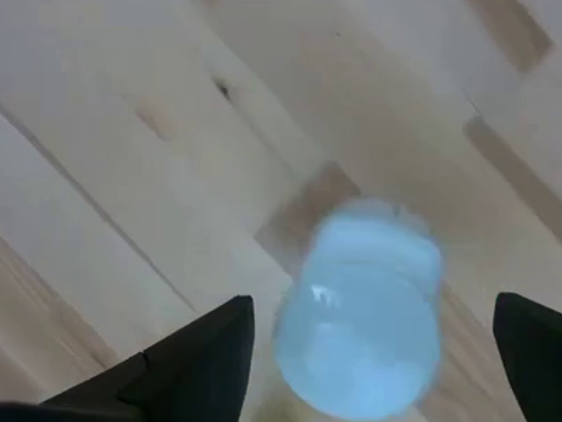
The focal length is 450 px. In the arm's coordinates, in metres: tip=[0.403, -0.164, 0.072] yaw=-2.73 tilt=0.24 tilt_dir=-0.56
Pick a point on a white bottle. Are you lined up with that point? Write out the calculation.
White bottle: at (358, 329)
Where the gripper would land: (373, 316)
Offset right in the image ≈ -0.004 m
Offset up in the image ≈ -0.001 m
Image right, in the arm's axes = (cos(yaw), sin(yaw)) = (cos(-2.73), sin(-2.73)) = (-0.916, -0.400)
Image up, in the arm's axes = (-sin(yaw), cos(yaw)) = (0.400, -0.916)
Move = offset right × image right + offset up × image up = -0.004 × (-0.916, -0.400) + (-0.001) × (0.400, -0.916) = (0.003, 0.003) m
New position = tip + move = (0.403, -0.164) + (0.003, 0.003) = (0.406, -0.161) m
Distance to move = √(0.003² + 0.003²) = 0.004 m
Lined up (within 0.02 m)? 0.004 < 0.02, so yes
